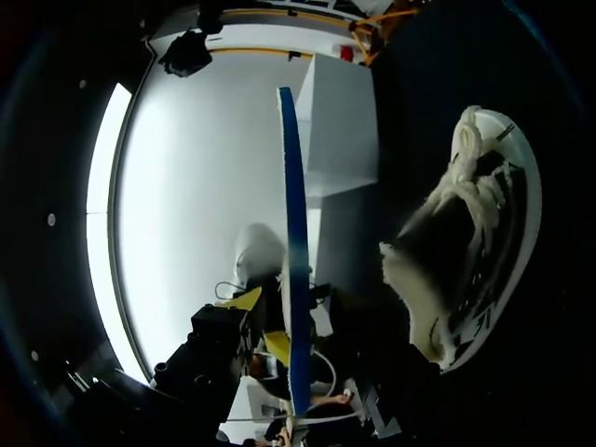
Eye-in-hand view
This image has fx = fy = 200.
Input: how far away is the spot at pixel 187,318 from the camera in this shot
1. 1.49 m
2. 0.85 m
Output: 1
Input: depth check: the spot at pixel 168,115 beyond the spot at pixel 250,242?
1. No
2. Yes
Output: 2
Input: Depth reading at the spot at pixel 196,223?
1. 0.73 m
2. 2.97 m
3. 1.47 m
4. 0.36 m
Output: 3
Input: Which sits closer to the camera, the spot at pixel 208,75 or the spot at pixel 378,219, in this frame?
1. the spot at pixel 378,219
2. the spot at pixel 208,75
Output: 1
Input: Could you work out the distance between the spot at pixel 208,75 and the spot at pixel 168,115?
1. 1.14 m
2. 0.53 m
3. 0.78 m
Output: 2
